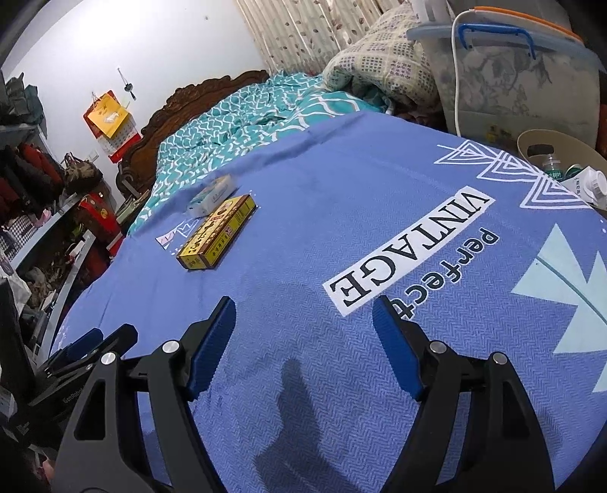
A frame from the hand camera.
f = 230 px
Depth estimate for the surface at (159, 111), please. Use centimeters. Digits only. 159.8
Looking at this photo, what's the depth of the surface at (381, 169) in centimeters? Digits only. 26.9
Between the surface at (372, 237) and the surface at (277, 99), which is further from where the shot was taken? surface at (277, 99)
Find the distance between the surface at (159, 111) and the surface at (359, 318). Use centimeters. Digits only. 236.4
